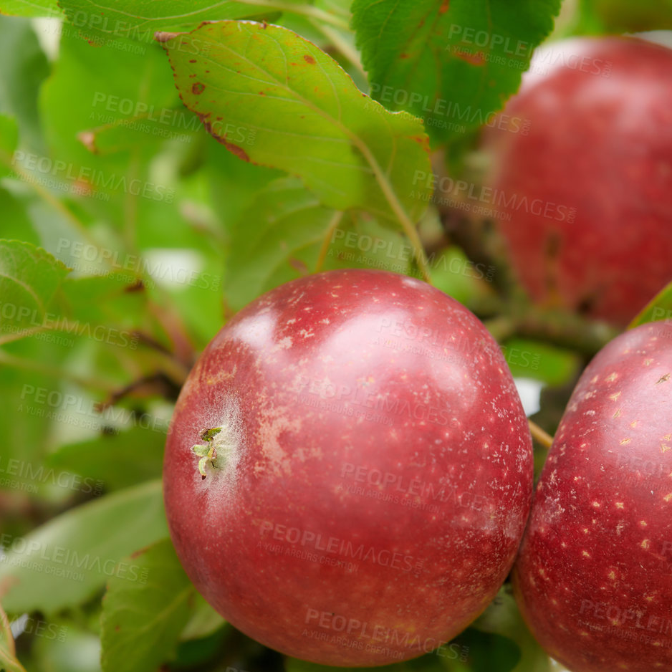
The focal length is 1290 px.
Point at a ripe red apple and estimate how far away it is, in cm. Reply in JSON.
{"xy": [349, 468], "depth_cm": 22.1}
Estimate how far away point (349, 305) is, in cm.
23.7
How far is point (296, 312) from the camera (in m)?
0.239
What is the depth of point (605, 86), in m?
0.330
